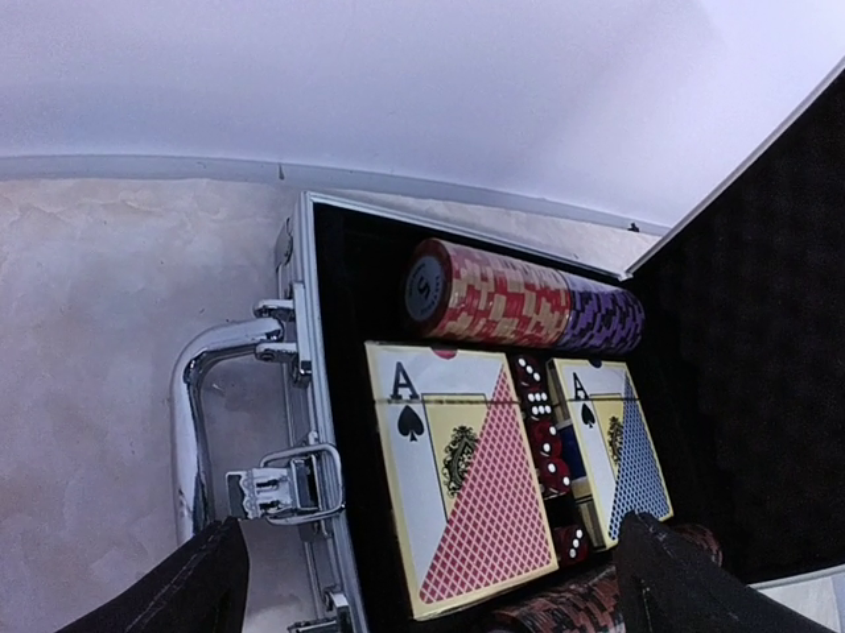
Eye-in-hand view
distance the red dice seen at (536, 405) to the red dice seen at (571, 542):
6.0 cm.
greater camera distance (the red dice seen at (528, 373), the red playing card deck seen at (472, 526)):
The red dice.
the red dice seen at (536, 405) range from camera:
19.3 cm.
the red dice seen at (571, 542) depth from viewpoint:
16.5 cm.
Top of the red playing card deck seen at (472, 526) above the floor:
2.7 cm.
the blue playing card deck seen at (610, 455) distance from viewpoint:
19.6 cm.
